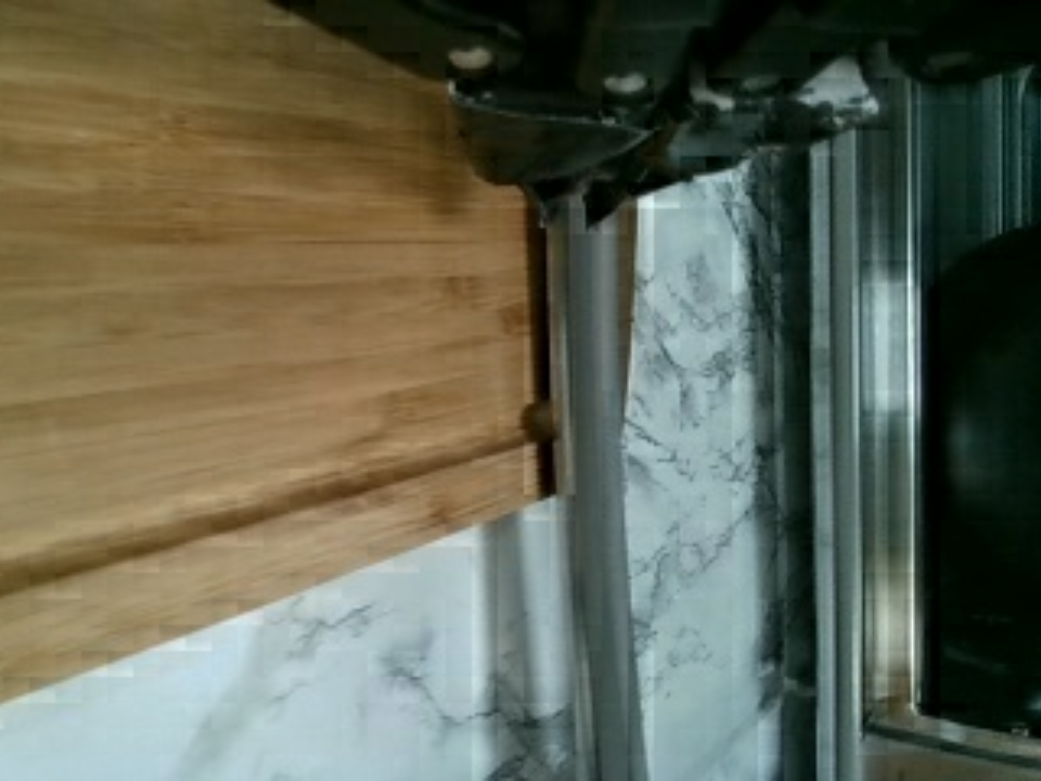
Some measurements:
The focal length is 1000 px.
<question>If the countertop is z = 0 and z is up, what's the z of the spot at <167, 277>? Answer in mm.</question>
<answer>It's 20 mm up.</answer>
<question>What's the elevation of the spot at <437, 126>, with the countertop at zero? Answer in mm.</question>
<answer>It's 20 mm up.</answer>
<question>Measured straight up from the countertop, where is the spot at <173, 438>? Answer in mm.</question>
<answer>It's 19 mm up.</answer>
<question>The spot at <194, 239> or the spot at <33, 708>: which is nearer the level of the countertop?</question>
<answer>The spot at <33, 708> is lower.</answer>
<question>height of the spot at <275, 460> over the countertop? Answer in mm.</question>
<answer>It's 19 mm up.</answer>
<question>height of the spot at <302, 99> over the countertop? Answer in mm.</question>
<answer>It's 21 mm up.</answer>
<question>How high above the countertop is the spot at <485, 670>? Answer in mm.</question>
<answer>Its height is 0 mm.</answer>
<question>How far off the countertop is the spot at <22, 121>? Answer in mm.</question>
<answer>Its height is 21 mm.</answer>
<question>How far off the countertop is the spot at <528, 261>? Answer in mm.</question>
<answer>It's 20 mm up.</answer>
